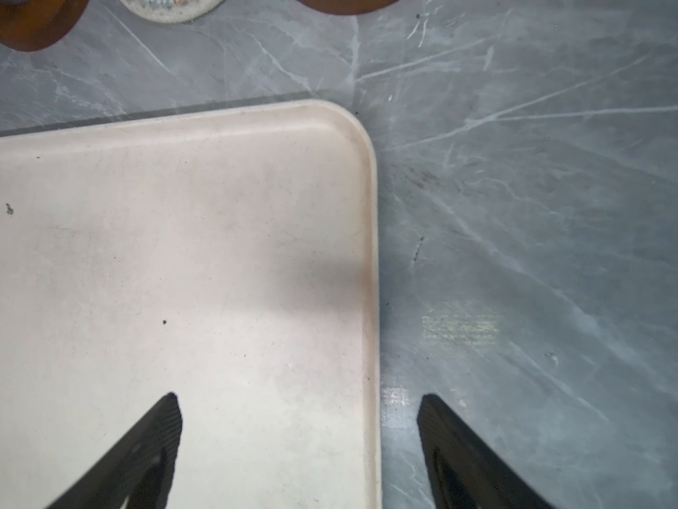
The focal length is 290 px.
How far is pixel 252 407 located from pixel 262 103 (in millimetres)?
166

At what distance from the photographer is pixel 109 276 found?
0.554 ft

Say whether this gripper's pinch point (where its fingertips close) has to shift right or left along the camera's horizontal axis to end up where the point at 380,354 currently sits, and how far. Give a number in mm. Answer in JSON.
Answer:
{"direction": "right", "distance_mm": 35}

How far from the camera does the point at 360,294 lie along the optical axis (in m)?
0.157

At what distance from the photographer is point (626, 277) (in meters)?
0.151

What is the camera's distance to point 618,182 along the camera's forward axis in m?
0.149

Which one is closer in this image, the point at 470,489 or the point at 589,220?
the point at 470,489

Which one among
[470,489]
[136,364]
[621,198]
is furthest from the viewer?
[136,364]

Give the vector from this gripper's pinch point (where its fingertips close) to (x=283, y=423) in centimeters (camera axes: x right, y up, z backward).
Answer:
(-2.0, -4.3, -7.0)

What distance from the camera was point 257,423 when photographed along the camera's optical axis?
16.6cm

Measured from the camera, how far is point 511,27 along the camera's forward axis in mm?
149

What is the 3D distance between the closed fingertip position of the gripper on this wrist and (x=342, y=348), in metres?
0.066

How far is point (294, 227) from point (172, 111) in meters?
0.104

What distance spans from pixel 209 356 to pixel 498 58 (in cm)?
21.7

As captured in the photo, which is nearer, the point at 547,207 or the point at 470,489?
the point at 470,489

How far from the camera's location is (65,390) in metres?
0.176

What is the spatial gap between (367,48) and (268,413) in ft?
0.650

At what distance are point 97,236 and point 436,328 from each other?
0.213 meters

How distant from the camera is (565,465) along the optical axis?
158 millimetres

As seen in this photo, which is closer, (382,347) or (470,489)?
(470,489)

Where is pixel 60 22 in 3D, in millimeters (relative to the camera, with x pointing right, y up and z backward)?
(-180, 141, -159)

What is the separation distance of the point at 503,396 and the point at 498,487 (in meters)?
0.107

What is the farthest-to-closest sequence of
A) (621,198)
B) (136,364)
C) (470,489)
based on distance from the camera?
(136,364) → (621,198) → (470,489)

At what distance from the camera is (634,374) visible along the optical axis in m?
0.153

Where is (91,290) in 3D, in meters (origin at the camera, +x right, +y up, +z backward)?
(-0.164, -0.022, -0.171)

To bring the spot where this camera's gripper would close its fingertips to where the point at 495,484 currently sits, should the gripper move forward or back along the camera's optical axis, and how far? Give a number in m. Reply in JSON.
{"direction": "back", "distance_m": 0.029}

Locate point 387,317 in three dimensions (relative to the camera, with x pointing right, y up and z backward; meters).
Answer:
(0.025, -0.031, -0.160)
